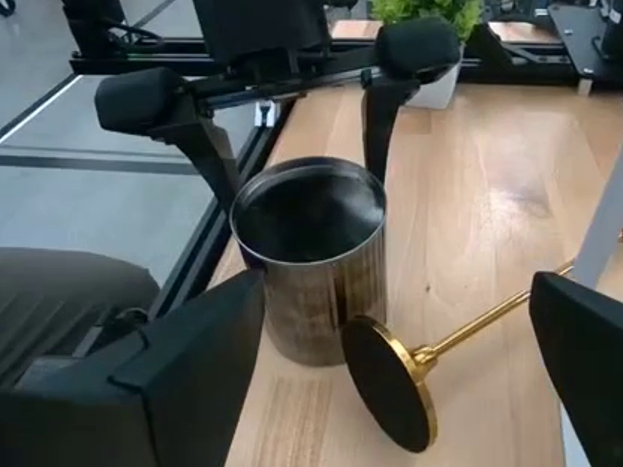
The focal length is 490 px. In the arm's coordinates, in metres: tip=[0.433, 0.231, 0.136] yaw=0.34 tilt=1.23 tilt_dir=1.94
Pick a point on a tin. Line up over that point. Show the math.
Tin: at (312, 267)
Where the gripper would land: below the picture
Gap right in the picture ≈ -0.034 m
Gap up in the picture ≈ 0.071 m
Picture right, in the arm's axes = (cos(yaw), sin(yaw)) = (cos(0.34), sin(0.34)) = (0.943, 0.333)
Picture up, in the arm's axes = (-sin(yaw), cos(yaw)) = (-0.333, 0.943)
Move = gap right * picture right + gap up * picture up = -0.034 * (0.943, 0.333) + 0.071 * (-0.333, 0.943) = (-0.056, 0.056) m
Target = tip + move = (0.433, 0.231) + (-0.056, 0.056) = (0.377, 0.287) m
Length of the move = sqrt((-0.056)^2 + 0.056^2) = 0.079 m
Lined up already (within 0.02 m)? 0.079 >= 0.02, so no
